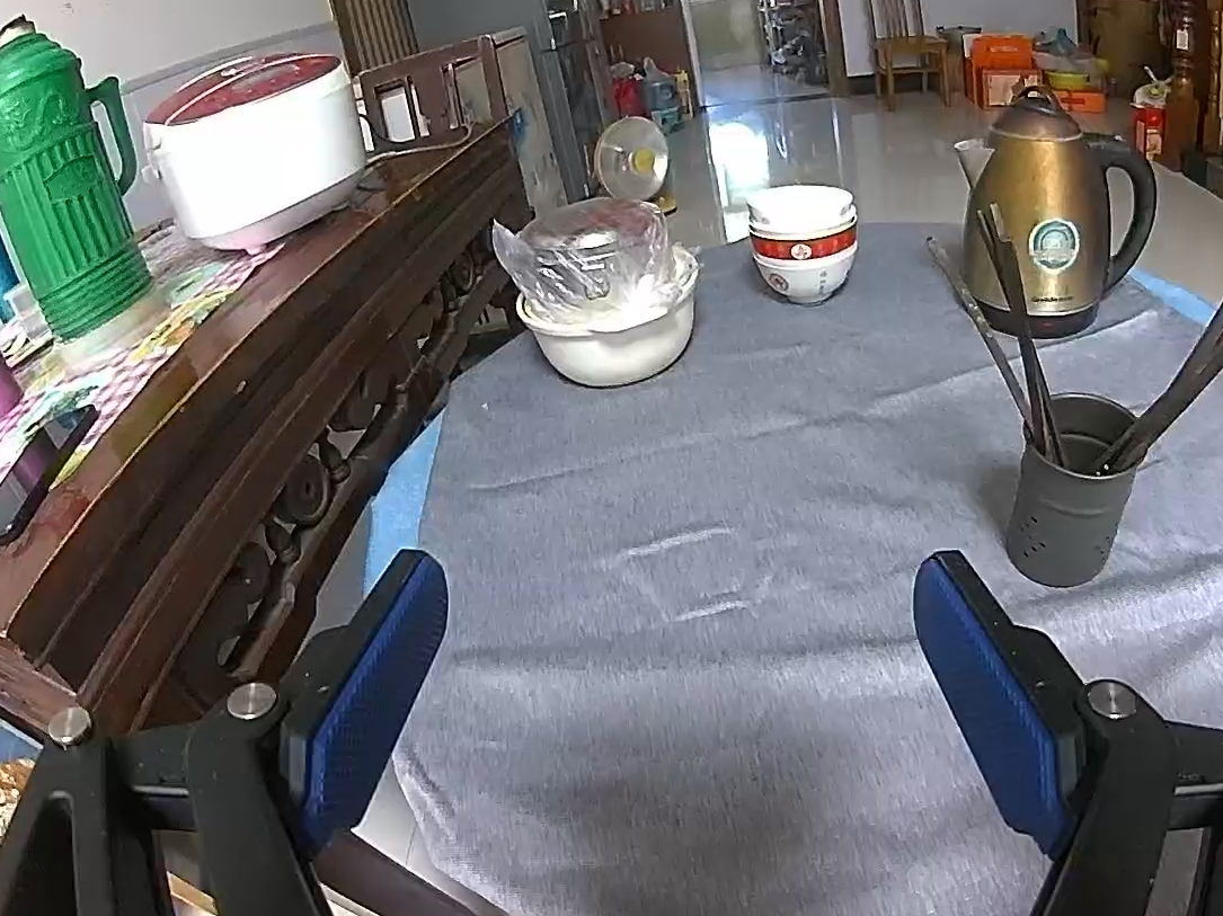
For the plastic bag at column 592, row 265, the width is 15.0 centimeters.
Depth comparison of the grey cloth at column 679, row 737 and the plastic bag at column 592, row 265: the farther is the plastic bag.
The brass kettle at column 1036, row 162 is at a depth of 55.6 centimeters.
